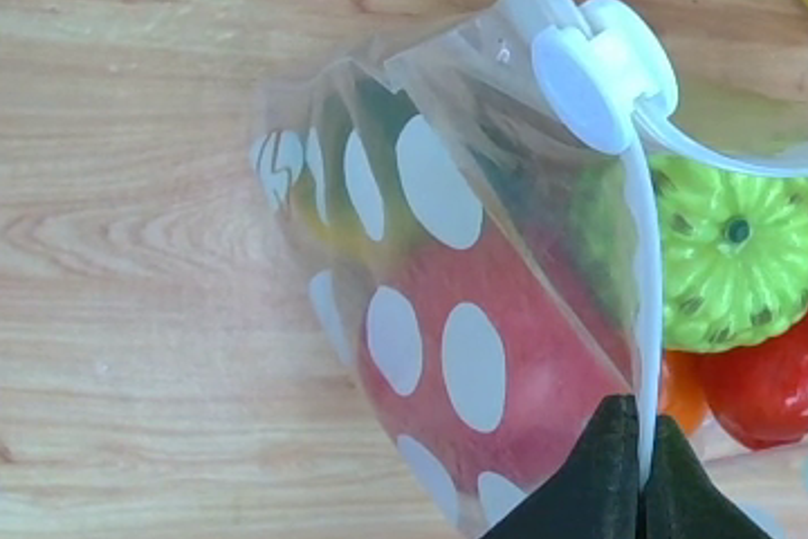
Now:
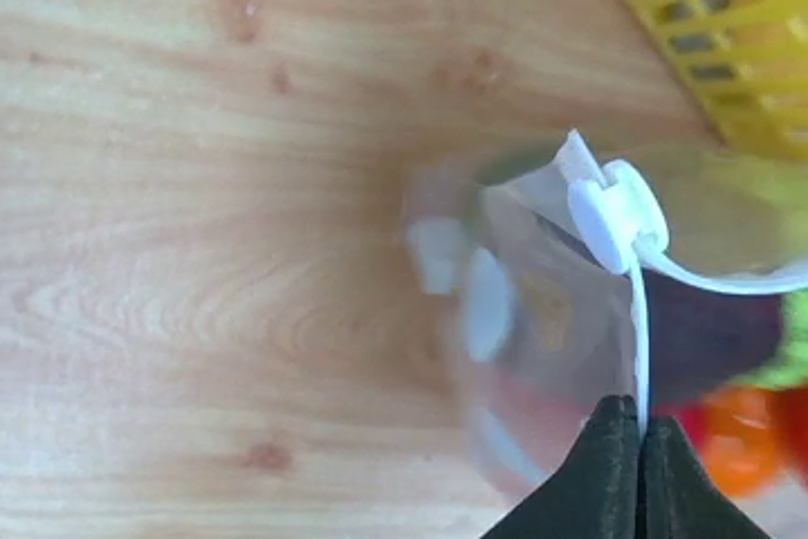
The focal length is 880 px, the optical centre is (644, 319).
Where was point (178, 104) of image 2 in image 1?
[263, 32]
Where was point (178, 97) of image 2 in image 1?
[262, 26]
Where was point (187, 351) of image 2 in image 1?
[289, 277]
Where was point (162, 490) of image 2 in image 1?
[277, 410]
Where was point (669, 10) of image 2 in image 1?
out of view
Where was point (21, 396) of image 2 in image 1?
[144, 324]
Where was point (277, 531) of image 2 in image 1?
[385, 448]
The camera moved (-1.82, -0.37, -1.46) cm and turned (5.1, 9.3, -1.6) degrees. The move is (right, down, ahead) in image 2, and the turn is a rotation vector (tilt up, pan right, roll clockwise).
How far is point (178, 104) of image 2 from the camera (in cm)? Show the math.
Match in image 1: (263, 32)
Lens distortion: small
Corrected for the turn = (263, 32) rotated by (-5.1, -9.3, 1.6) degrees = (100, 82)
Disparity in x = 100 - 178 = -78 px
Pixels from centre = 100 - 644 = -544 px
Depth = (focal length * move right - pixels from centre * move ahead) / disparity = (880 * (-1.82) - (-544) * (-1.46)) / (-78) = (-1601.6 - 794.24) / (-78) = -2395.84 / (-78) = 30.7 cm
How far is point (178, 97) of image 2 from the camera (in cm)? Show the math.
Match in image 1: (262, 26)
Lens distortion: small
Corrected for the turn = (262, 26) rotated by (-5.1, -9.3, 1.6) degrees = (99, 76)
Disparity in x = 99 - 178 = -79 px
Pixels from centre = 99 - 644 = -545 px
Depth = (focal length * move right - pixels from centre * move ahead) / disparity = (880 * (-1.82) - (-545) * (-1.46)) / (-79) = (-1601.6 - 795.7) / (-79) = -2397.3 / (-79) = 30.3 cm
